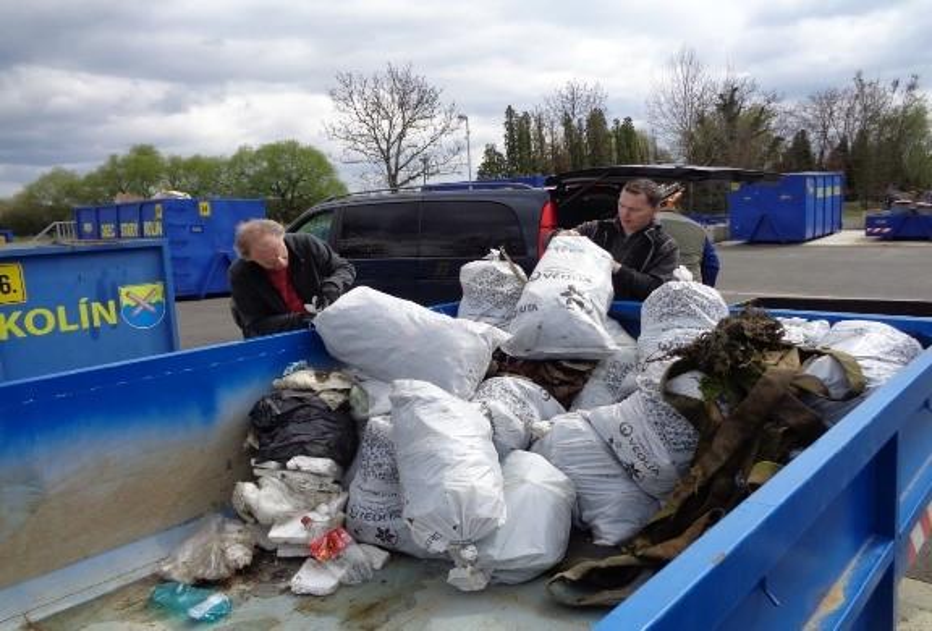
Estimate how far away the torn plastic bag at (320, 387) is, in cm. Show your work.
Edge pixels: (276, 379), (349, 400)
Actual span: about 27.5 cm
Apparent span = sqrt((349 - 276)^2 + (400 - 379)^2) = 76 px
Focal length: about 760 px
Distance = focal length * actual span / apparent span = 760 * 27.5 / 76 = 275.0 cm
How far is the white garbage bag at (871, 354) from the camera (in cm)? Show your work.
Edge pixels: (837, 321), (896, 373)
Actual span: about 25.8 cm
Apparent span = sqrt((896 - 837)^2 + (373 - 321)^2) = 79 px
Distance = focal length * actual span / apparent span = 760 * 25.8 / 79 = 248.2 cm
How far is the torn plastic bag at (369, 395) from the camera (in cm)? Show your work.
Edge pixels: (361, 372), (361, 420)
Actual span: about 17.4 cm
Apparent span = 420 - 372 = 48 px
Distance = focal length * actual span / apparent span = 760 * 17.4 / 48 = 275.5 cm
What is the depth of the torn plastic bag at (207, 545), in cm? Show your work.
Edge pixels: (171, 581), (239, 520)
Actual span: about 28.2 cm
Apparent span = sqrt((239 - 171)^2 + (581 - 520)^2) = 91 px
Distance = focal length * actual span / apparent span = 760 * 28.2 / 91 = 235.5 cm
